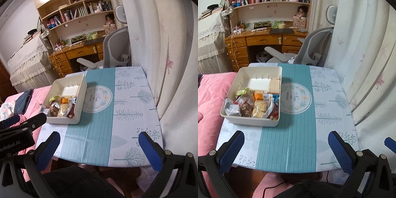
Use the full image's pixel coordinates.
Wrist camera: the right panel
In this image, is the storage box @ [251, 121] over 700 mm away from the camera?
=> nope
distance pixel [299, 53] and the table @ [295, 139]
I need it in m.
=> 0.586 m
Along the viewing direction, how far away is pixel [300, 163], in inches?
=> 12.9 in
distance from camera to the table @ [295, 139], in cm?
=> 38.4 cm
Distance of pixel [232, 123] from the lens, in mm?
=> 369 mm
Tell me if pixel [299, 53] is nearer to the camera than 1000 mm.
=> yep
